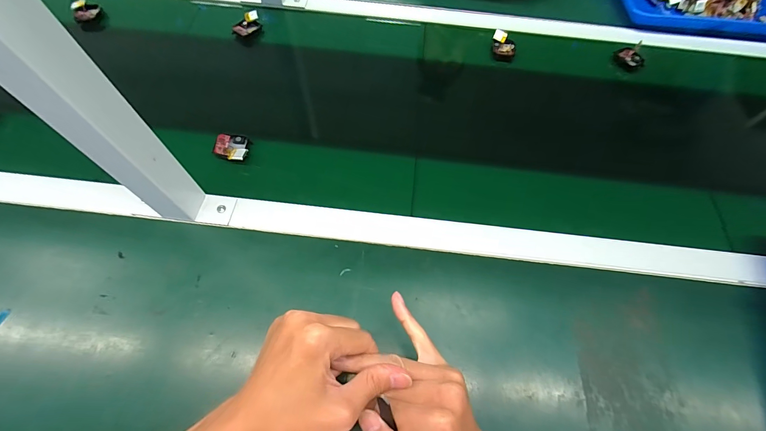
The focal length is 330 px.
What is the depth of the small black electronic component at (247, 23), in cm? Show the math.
Edge pixels: (231, 30), (258, 20)
Actual span: about 4.9 cm
Apparent span = sqrt((258 - 231)^2 + (30 - 20)^2) = 29 px
Distance = focal length * actual span / apparent span = 330 * 4.9 / 29 = 55.8 cm
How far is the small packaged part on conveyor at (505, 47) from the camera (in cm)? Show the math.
Edge pixels: (503, 30), (503, 61)
Actual span: about 5.4 cm
Apparent span = 61 - 30 = 31 px
Distance = focal length * actual span / apparent span = 330 * 5.4 / 31 = 57.5 cm
